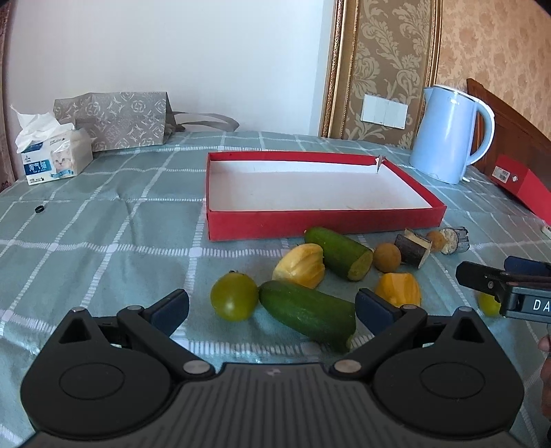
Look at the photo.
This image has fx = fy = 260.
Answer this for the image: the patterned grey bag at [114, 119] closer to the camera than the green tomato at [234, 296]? No
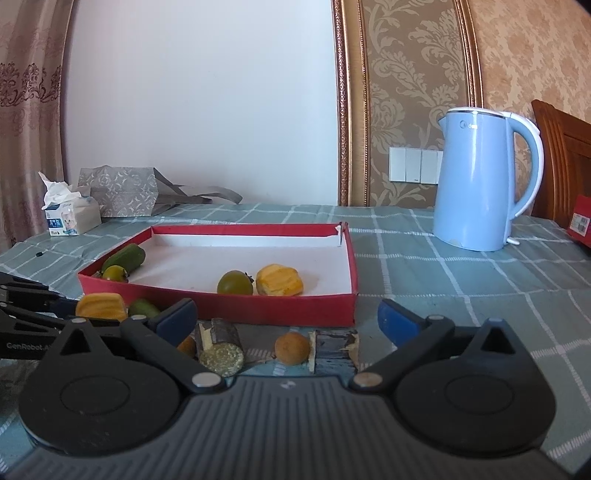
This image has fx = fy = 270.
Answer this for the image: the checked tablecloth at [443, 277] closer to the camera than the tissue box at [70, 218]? Yes
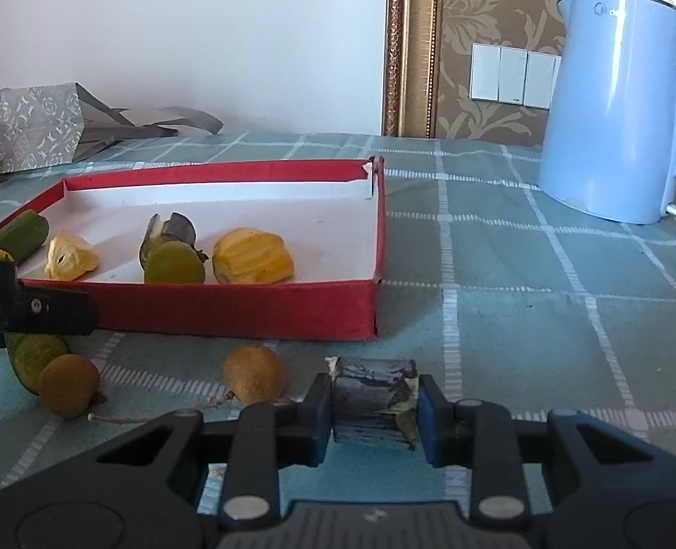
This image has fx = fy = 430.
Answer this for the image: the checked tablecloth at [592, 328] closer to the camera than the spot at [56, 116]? Yes
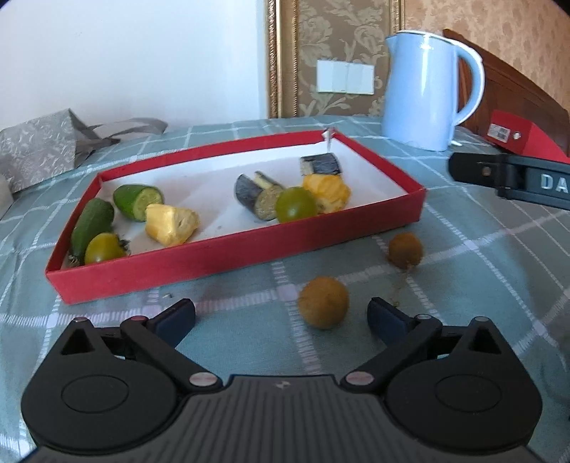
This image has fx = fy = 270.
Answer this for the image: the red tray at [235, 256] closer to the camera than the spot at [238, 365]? No
